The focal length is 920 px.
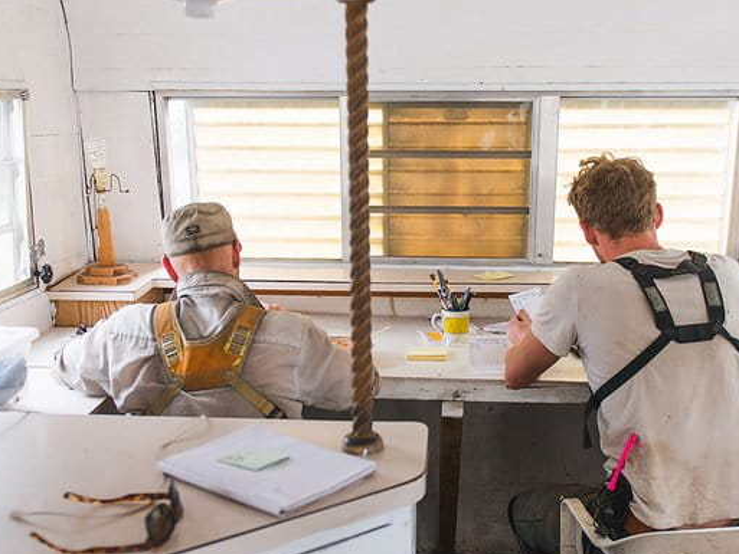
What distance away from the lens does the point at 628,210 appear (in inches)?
92.8

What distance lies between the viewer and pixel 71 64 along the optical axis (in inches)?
145

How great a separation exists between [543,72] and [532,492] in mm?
1615

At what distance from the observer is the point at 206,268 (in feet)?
8.18

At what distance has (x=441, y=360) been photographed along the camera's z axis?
3.01 metres

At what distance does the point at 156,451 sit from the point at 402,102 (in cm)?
242

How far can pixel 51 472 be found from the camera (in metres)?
1.44

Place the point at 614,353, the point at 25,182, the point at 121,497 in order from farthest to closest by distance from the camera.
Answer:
1. the point at 25,182
2. the point at 614,353
3. the point at 121,497

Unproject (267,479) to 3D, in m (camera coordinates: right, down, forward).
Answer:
(-0.15, 0.30, 1.36)

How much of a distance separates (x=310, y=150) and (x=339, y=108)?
0.21 metres

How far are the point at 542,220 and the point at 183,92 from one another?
1525 mm

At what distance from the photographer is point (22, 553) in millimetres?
1189

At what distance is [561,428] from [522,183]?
977mm

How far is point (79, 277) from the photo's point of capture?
356 centimetres

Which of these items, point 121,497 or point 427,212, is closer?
point 121,497

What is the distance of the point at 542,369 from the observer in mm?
2582

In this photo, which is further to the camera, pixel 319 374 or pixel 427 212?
pixel 427 212

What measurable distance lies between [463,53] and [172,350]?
181 cm

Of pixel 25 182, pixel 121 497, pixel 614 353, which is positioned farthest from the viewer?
pixel 25 182

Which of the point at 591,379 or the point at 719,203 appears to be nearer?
the point at 591,379

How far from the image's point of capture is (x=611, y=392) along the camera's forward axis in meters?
2.21

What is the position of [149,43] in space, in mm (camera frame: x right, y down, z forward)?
(-855, -906, 3651)

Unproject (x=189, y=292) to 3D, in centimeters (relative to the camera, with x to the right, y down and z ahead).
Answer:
(-47, 4, 241)
